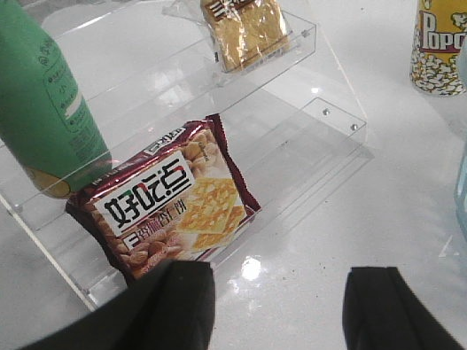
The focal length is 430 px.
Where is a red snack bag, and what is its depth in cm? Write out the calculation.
Pixel: (177, 201)
Edges: (103, 250), (234, 164)
Size in pixels = √((234 - 103)² + (250 - 164)²) = 157 px
Actual size ≈ 13.7 cm
Depth = focal length · actual size / size in pixels = 430 · 13.7 / 157 = 37.5 cm
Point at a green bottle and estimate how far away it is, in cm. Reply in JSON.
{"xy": [49, 130], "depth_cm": 31.4}
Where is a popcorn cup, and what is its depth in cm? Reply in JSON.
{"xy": [443, 22], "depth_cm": 50.5}
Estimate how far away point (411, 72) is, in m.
0.60
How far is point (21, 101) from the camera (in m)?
0.29
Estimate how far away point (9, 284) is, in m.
0.43
